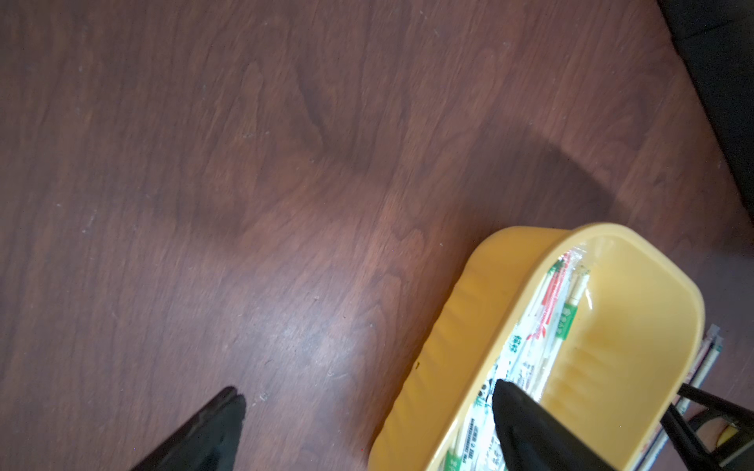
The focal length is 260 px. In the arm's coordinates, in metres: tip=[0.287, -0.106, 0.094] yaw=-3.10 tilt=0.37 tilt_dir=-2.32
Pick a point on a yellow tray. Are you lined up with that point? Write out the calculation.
Yellow tray: at (629, 349)
Going straight down, the gripper lands at: (340, 295)
Error right in the picture ≈ 0.211 m
Error up in the picture ≈ -0.050 m
Picture right, in the arm's axes = (cos(yaw), sin(yaw)) = (cos(-3.10), sin(-3.10)) = (-0.999, -0.042)
Picture up, in the arm's axes = (-sin(yaw), cos(yaw)) = (0.042, -0.999)
Move = error right × picture right + error up × picture up = 0.211 × (-0.999, -0.042) + (-0.050) × (0.042, -0.999) = (-0.213, 0.041) m
Goal = tip + move = (0.287, -0.106) + (-0.213, 0.041) = (0.074, -0.065) m
Length of the move = √((-0.213)² + 0.041²) = 0.217 m
Lined up (within 0.02 m)? 0.217 ≥ 0.02, so no
